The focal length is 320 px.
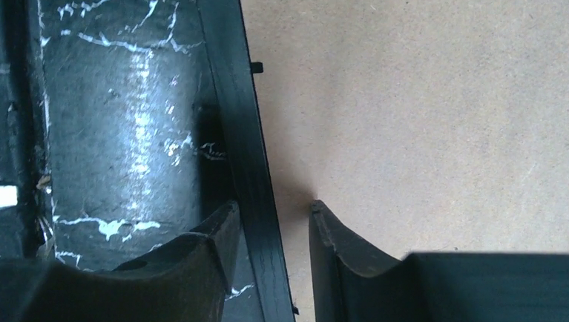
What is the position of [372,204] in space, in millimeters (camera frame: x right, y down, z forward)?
(46, 22, 165)

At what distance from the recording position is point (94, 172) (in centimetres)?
14.0

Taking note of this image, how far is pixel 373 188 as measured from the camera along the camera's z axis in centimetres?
16.2

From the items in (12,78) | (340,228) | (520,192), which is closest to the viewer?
(340,228)

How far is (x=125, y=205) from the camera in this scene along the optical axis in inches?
5.75

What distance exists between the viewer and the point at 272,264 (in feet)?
0.529

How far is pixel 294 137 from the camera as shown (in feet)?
0.483

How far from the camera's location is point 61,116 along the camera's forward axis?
0.132 metres

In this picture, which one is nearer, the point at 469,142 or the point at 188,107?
the point at 188,107

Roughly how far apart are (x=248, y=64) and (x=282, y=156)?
4.3 cm

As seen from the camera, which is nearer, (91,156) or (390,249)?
(91,156)

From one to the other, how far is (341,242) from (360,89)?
0.261ft

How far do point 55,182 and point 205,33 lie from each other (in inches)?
3.56

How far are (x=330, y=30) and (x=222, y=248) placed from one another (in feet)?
0.323

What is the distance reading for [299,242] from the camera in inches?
6.48

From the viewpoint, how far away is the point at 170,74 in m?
0.134

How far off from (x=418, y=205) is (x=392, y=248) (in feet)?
0.091

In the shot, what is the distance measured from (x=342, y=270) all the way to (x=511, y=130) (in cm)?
15.0

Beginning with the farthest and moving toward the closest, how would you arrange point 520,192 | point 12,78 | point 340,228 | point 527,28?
point 520,192
point 527,28
point 12,78
point 340,228

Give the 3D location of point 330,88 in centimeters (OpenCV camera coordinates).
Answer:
(2.0, -3.2, 14.3)

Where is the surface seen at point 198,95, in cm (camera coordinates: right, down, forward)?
(-3.7, -2.8, 13.8)

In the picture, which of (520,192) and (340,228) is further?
(520,192)

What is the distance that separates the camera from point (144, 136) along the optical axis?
13.9cm
